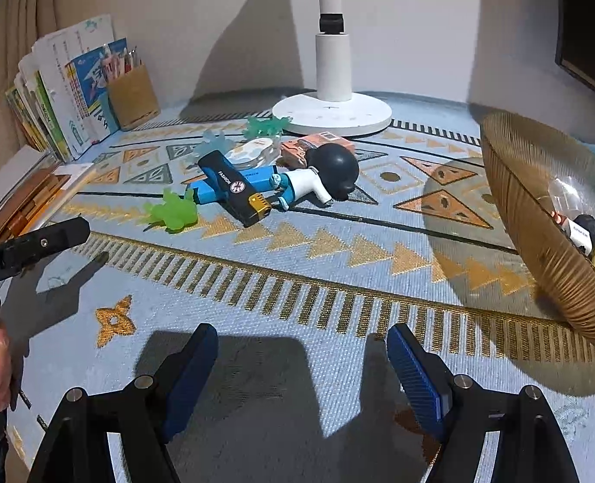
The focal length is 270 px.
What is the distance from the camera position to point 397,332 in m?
0.095

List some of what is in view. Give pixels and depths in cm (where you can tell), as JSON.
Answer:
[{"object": "green toy", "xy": [172, 212], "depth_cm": 18.6}, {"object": "gold bowl", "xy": [557, 253]}, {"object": "blue-black box", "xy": [233, 192], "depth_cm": 19.1}]

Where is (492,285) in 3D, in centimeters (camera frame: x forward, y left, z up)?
(13.6, -12.5, -2.6)

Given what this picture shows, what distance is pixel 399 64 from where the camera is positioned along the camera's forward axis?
0.316 metres

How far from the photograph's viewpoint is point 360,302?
13.9 centimetres

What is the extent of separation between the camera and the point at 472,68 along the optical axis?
10.65 inches

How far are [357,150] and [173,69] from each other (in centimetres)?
43.3

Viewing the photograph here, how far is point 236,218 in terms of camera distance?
0.640 feet

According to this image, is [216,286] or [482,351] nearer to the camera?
[482,351]

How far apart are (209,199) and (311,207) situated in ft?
0.279

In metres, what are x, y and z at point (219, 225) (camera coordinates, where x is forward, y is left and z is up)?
(0.192, 0.057, 0.012)

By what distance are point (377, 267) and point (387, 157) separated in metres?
0.139

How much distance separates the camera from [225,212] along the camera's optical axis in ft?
0.664

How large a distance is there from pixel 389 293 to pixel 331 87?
0.290 meters

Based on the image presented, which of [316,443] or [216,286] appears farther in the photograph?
[216,286]

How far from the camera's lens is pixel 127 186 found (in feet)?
0.842

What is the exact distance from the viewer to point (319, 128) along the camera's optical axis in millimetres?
266

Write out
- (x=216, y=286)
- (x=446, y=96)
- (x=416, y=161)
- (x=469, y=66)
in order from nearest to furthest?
(x=216, y=286)
(x=416, y=161)
(x=469, y=66)
(x=446, y=96)
